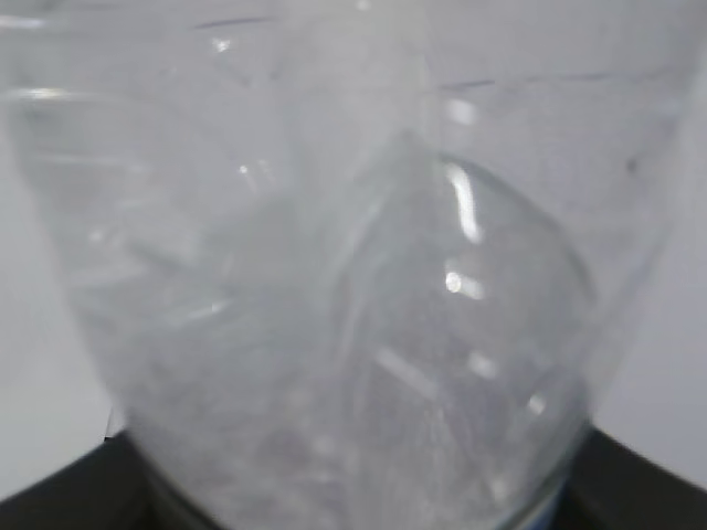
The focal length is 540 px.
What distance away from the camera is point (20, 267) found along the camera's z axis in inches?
16.56

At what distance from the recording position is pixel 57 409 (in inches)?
15.14

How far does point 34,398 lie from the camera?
1.275ft

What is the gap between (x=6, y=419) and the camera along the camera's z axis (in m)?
0.391

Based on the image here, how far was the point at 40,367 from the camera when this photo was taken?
1.293 feet
